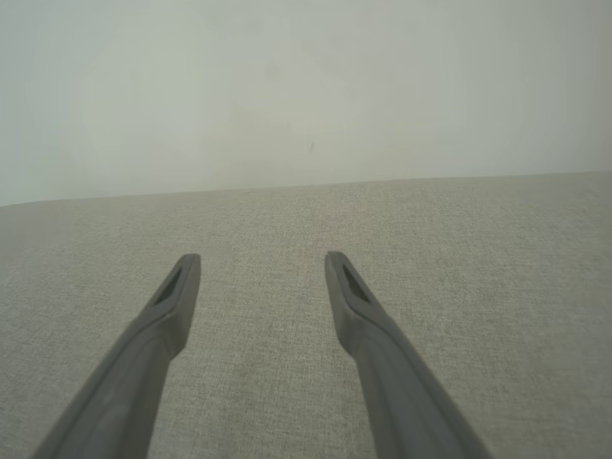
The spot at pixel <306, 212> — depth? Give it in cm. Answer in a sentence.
I'd estimate 29.3 cm.
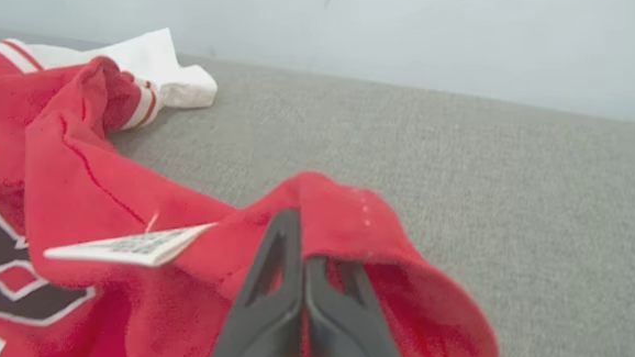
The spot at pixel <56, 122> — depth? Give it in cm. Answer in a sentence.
I'd estimate 22.0 cm.
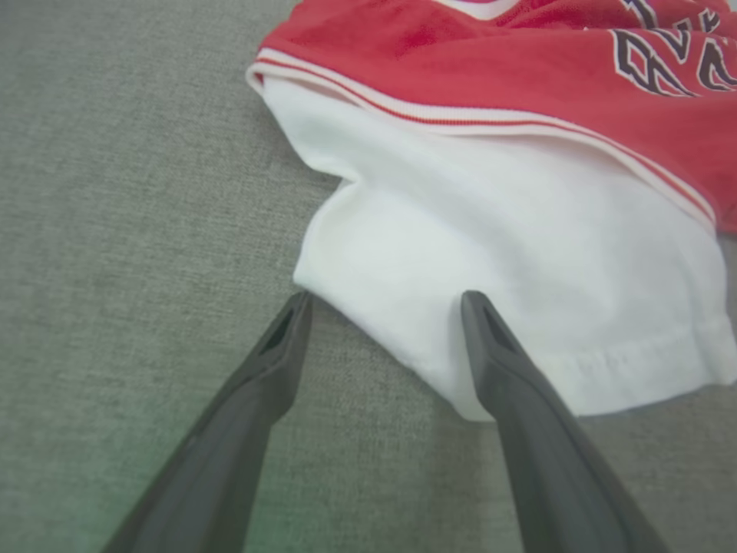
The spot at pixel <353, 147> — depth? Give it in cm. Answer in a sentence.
I'd estimate 11.6 cm.
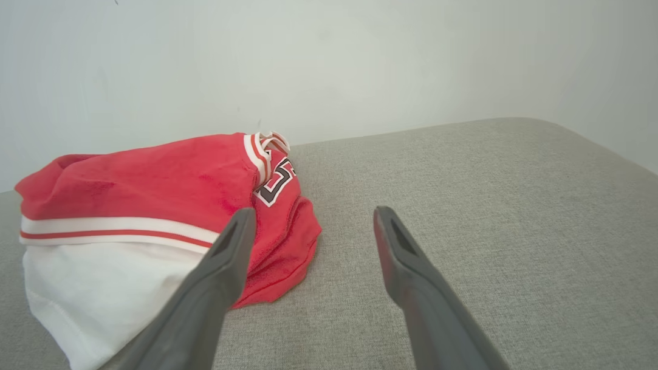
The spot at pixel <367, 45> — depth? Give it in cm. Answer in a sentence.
I'd estimate 55.3 cm.
